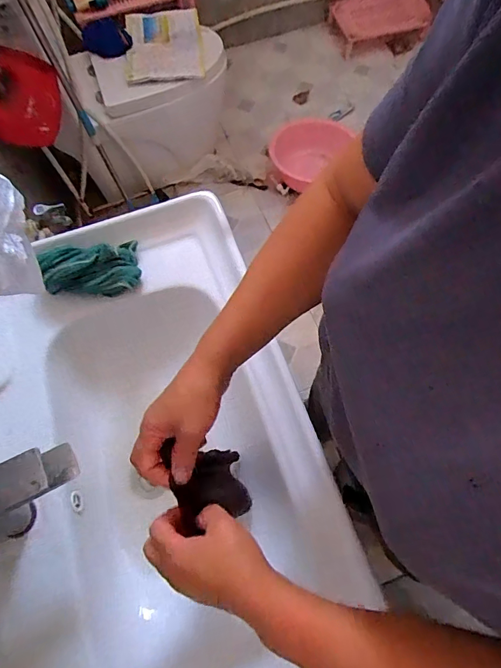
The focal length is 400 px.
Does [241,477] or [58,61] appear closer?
[241,477]

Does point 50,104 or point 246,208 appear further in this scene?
point 246,208

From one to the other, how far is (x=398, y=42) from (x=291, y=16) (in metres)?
0.575

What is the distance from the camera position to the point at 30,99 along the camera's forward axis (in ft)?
3.602

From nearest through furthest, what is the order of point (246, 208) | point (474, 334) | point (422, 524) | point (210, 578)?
point (474, 334), point (422, 524), point (210, 578), point (246, 208)

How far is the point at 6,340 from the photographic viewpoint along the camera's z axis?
60.2 centimetres

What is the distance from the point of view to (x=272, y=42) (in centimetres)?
213.7

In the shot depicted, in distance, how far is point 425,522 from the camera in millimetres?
233

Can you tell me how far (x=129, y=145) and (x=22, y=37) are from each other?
412mm

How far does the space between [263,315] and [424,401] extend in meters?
0.191

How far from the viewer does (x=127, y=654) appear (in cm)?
49.7

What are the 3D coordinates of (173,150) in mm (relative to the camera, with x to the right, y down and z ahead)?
(-304, -723, 1572)

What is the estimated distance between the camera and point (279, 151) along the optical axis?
5.423ft

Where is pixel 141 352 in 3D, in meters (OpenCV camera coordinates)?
(-0.187, 0.032, 0.687)

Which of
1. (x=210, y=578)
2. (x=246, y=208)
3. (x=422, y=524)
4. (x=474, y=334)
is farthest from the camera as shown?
(x=246, y=208)

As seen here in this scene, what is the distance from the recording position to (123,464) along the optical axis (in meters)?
0.638

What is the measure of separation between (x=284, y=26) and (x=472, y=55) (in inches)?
96.54

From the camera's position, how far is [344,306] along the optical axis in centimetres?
28.6

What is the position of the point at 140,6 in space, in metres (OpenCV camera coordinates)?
(-0.443, -1.325, 1.615)

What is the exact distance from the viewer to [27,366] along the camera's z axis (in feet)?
2.039

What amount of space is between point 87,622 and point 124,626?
0.048 meters

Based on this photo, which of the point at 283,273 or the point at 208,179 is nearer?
the point at 283,273

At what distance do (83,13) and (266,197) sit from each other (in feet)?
3.213
